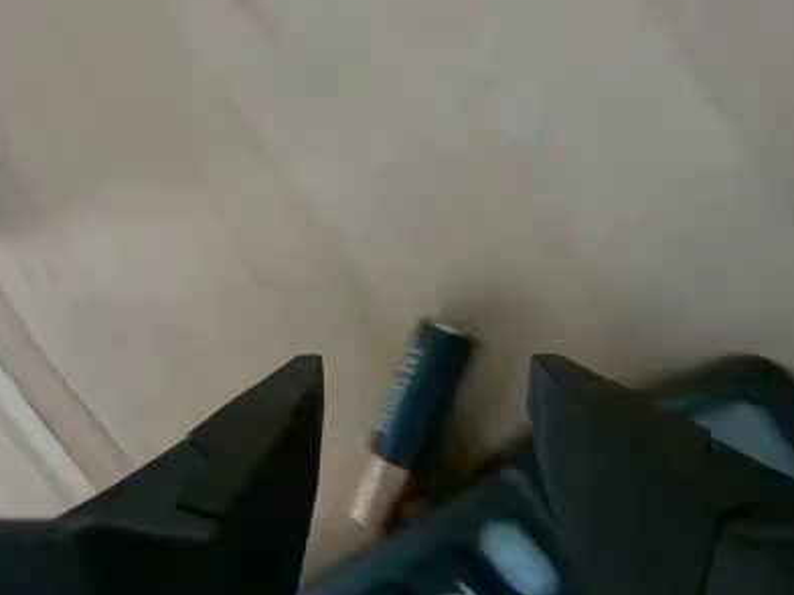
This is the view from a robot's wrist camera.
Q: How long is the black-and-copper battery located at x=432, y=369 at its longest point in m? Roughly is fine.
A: 0.05
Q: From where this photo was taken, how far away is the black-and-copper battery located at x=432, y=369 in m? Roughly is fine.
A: 0.16
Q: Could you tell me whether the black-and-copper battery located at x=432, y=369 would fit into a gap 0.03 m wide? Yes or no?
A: yes
